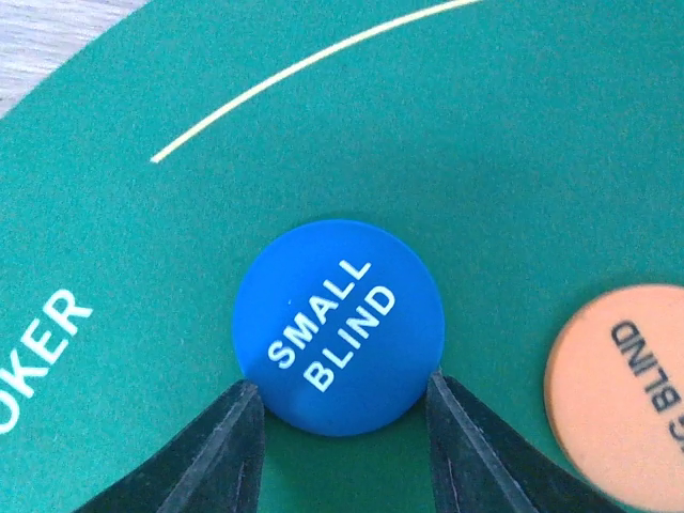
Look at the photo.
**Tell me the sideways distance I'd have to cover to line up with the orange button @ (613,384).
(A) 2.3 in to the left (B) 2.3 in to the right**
B

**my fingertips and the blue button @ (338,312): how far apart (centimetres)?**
2.2 cm.

